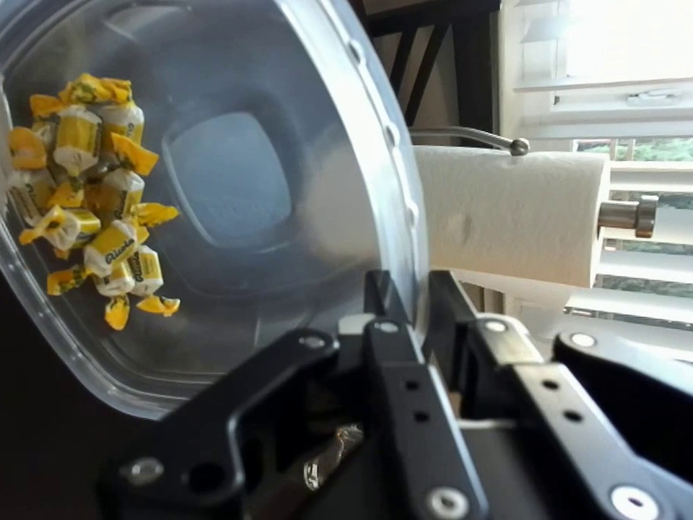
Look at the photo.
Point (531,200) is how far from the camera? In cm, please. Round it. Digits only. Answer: 48
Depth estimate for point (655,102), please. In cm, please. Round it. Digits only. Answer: 75
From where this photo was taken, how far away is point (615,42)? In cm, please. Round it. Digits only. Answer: 71
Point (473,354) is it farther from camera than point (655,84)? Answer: No
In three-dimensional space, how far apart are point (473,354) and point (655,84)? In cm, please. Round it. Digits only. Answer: 76
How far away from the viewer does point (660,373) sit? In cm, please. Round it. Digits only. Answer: 11
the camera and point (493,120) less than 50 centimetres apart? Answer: No
